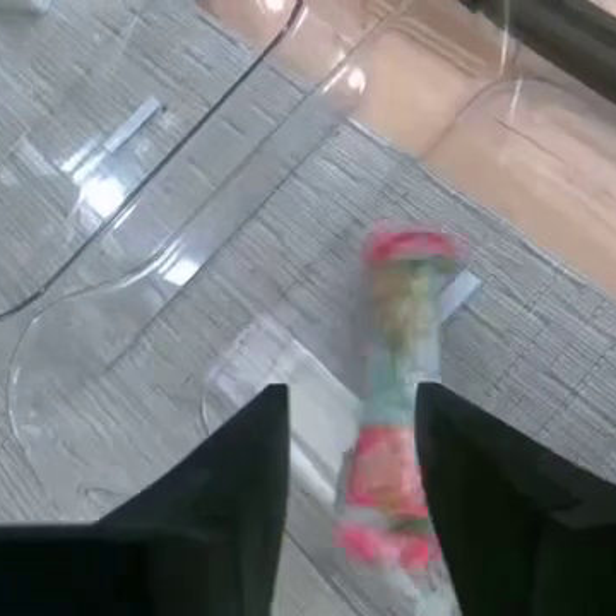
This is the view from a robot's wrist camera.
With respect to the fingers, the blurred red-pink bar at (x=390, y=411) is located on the right.
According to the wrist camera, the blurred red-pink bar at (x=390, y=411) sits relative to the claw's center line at 6.9cm down.
